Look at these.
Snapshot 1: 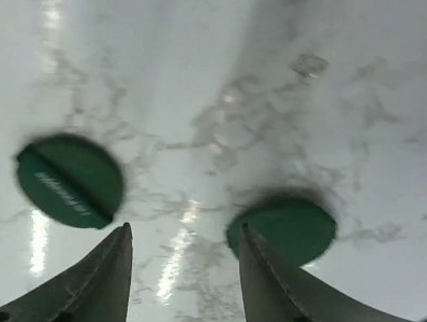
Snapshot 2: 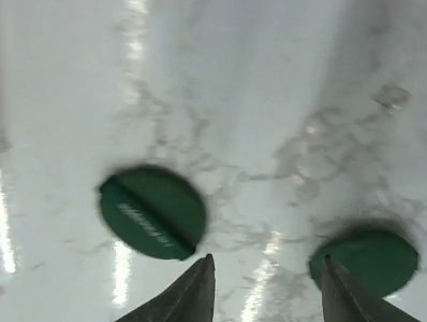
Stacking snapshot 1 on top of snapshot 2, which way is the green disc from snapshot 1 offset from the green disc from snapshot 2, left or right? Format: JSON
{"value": "left"}
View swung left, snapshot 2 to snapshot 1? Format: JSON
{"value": "no"}
